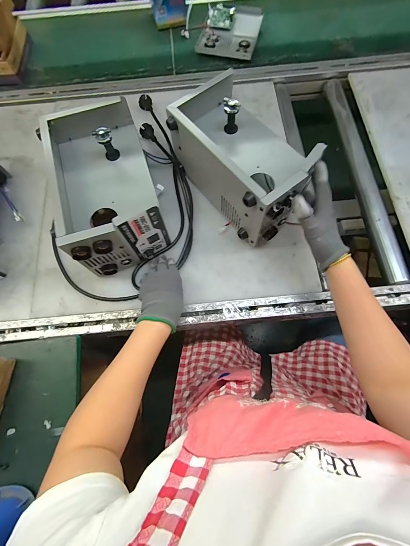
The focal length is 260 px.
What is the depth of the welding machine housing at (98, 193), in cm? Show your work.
Edges: (73, 109), (120, 271)
Physical size ≈ 33.0 cm
Apparent size = √((120 - 73)² + (271 - 109)²) = 169 px
Depth = focal length × physical size / apparent size = 260 × 33.0 / 169 = 50.8 cm
